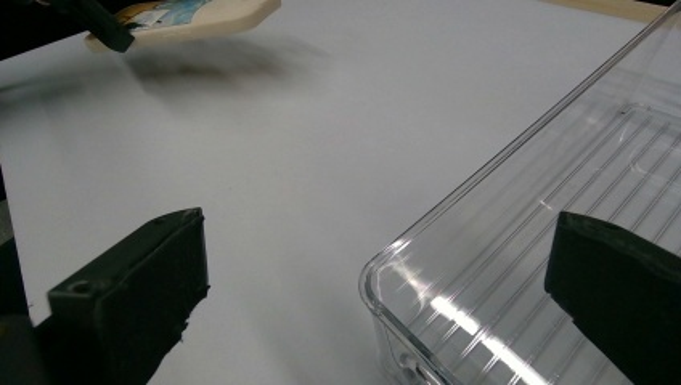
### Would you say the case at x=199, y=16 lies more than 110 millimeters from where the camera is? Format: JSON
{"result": true}

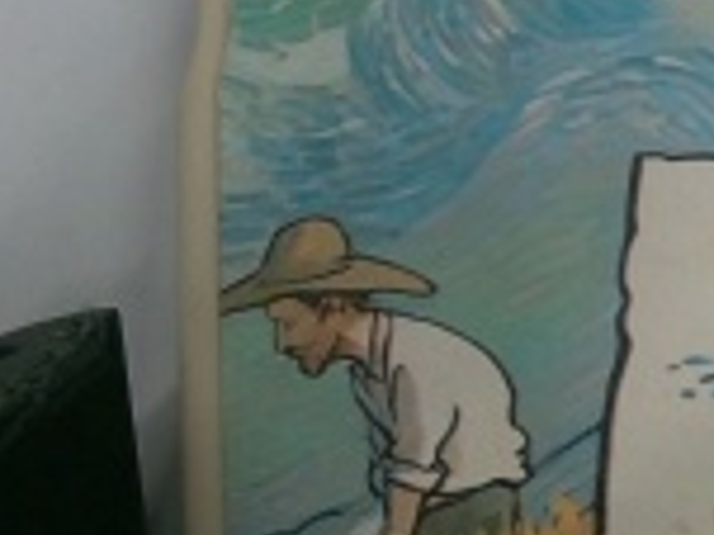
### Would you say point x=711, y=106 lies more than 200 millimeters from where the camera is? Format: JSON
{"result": false}

